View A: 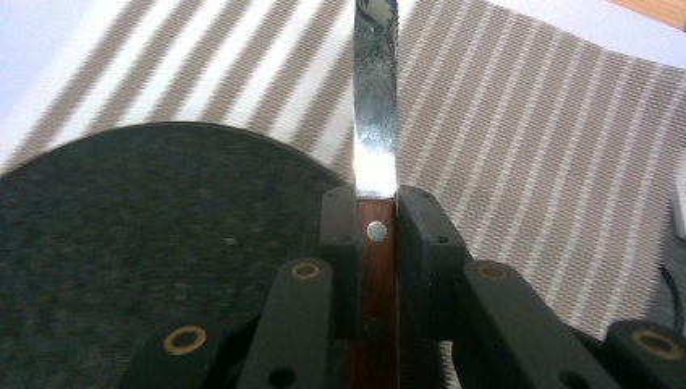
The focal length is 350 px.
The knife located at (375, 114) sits 3.9in from the camera.
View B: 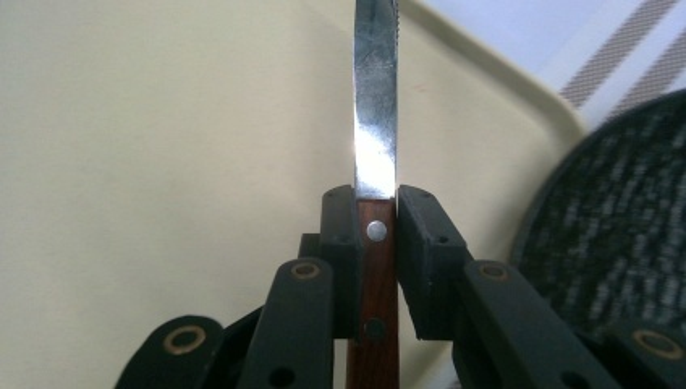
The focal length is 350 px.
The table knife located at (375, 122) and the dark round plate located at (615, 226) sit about 4.1in from each other.
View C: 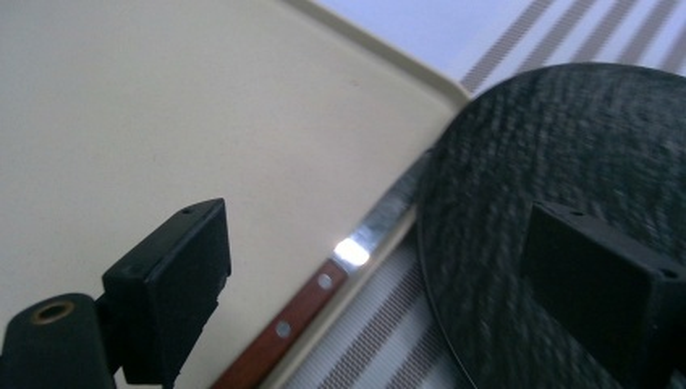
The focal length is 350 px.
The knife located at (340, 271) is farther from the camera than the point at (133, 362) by 4.1in.
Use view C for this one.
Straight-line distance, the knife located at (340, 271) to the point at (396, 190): 2.1in.
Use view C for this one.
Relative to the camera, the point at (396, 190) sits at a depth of 7.5in.
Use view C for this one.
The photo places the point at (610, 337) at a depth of 2.7in.
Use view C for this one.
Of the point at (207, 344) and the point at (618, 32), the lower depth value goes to the point at (207, 344).
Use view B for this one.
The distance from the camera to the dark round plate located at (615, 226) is 5.2in.
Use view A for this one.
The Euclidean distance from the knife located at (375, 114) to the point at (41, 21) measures 7.6in.
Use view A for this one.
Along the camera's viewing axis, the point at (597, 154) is 6.8in out.
